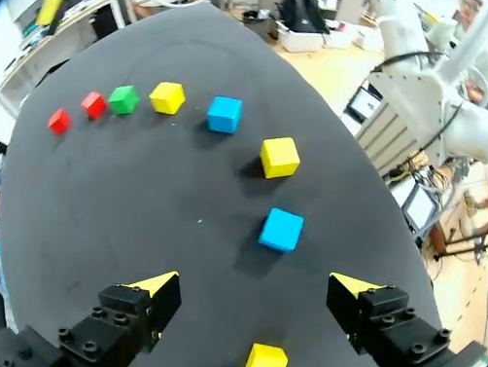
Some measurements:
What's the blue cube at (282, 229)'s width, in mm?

My estimate is 32 mm.

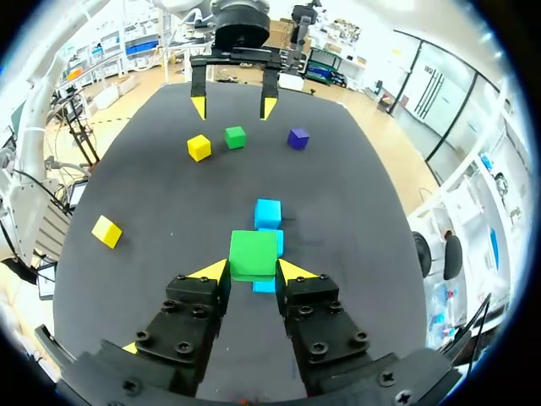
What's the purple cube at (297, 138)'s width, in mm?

My estimate is 41 mm.

